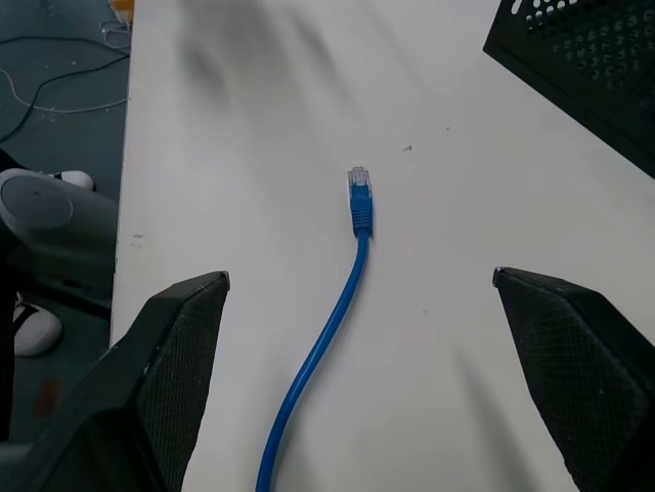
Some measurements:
Input: Depth of pixel (604, 334) from the viewer?
Output: Around 6.7 cm.
Input: How far away from the viewer does pixel (538, 316) sit?
Output: Roughly 8.3 cm from the viewpoint.
Input: how about pixel (370, 50), is it farther than 60 cm from the camera
Answer yes or no.
Output: No.
Input: please estimate depth for pixel (311, 191)
Output: Pixel (311, 191) sits about 22.2 cm away.
Input: Let me know the depth of pixel (505, 18).
Output: Around 26.8 cm.
Input: Give me the depth of pixel (175, 36).
Output: The camera is 29.6 cm from pixel (175, 36).
Input: How far is pixel (175, 36) located from pixel (311, 191)?
Output: approx 17.8 cm
Input: How far is pixel (529, 78) from me, looking through this camera?
Output: 27.1 cm or so.
